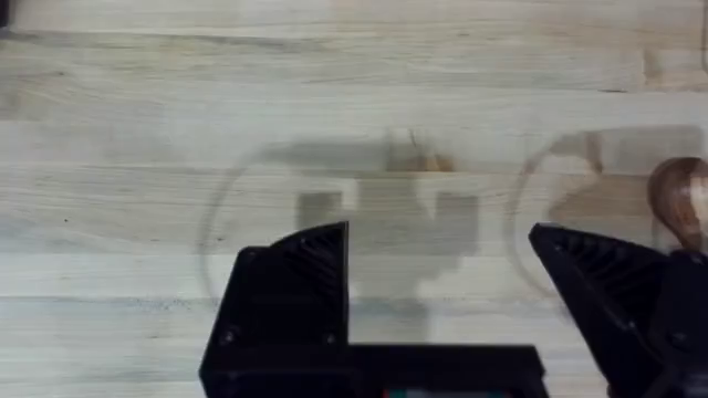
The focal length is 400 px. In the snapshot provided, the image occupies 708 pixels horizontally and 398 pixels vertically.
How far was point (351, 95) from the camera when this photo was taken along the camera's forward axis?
435mm

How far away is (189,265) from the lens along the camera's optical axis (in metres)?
0.435

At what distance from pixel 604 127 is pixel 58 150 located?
0.592 metres

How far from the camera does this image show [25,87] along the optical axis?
1.394ft

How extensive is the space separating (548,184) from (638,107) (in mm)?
131

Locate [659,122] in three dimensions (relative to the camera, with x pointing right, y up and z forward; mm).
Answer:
(342, 90, 445)

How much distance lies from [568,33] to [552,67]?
4.1cm

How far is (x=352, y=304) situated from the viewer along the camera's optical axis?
0.441m

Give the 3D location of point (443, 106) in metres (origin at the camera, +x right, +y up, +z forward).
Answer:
(0.100, 0.105, 0.438)

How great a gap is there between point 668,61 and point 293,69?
0.412 meters

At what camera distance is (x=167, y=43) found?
42.8cm

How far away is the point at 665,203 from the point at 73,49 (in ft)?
2.154

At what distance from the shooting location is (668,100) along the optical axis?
0.445m

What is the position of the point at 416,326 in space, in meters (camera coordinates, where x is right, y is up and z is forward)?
(0.073, -0.136, 0.445)

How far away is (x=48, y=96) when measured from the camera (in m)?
0.426

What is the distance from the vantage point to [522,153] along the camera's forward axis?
44.2 centimetres

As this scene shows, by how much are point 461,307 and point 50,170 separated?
1.533 ft

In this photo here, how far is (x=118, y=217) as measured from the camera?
43.1 centimetres
